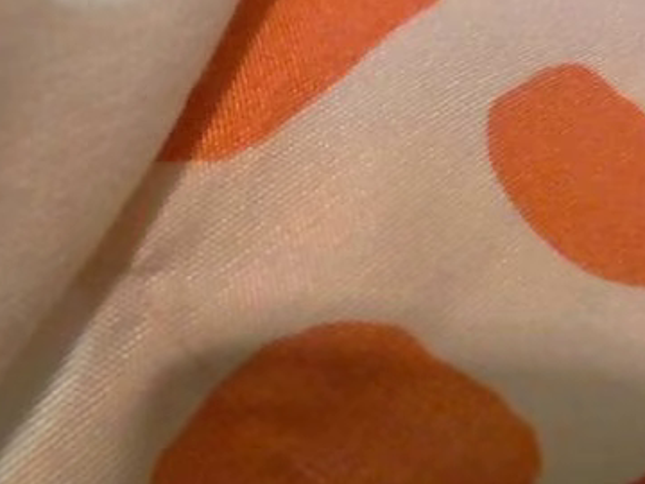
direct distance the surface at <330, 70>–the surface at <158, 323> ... 1.1 in
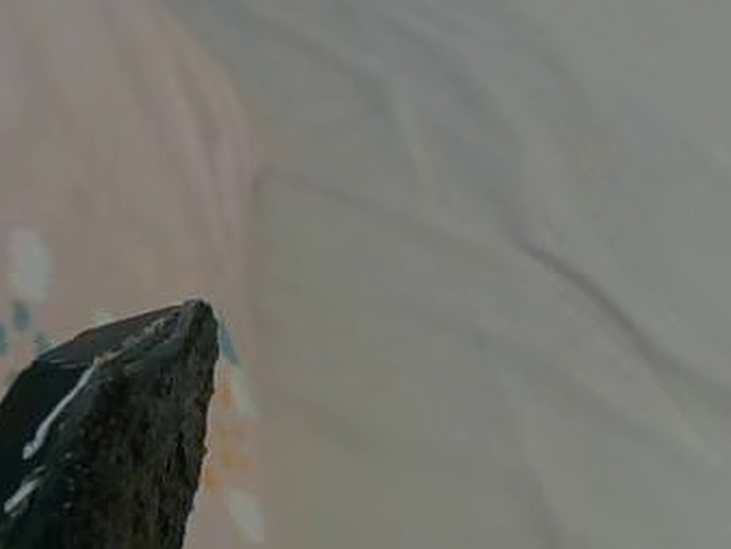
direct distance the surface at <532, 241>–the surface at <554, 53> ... 8.8 in
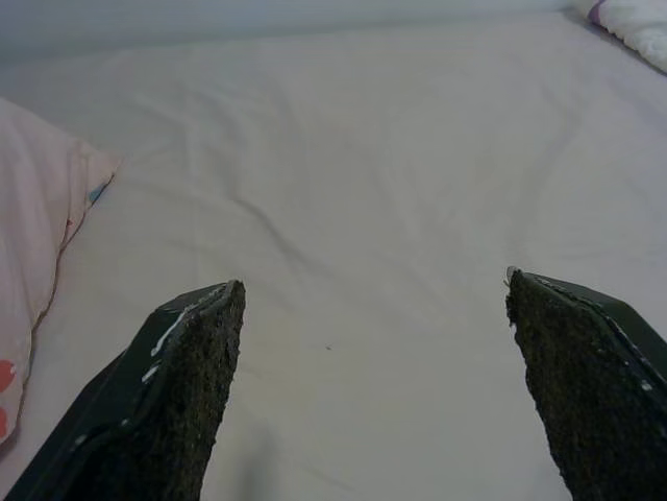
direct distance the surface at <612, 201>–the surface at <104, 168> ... 23.6 in
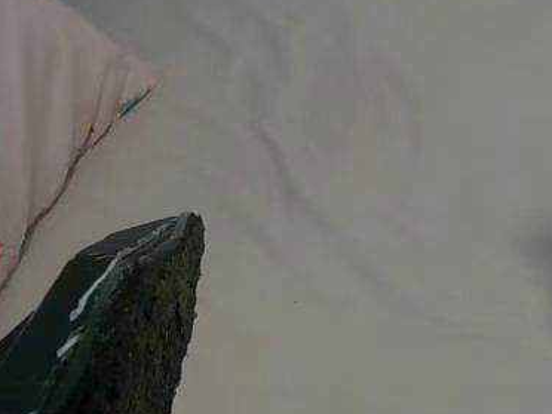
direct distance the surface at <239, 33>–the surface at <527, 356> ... 21.5 in
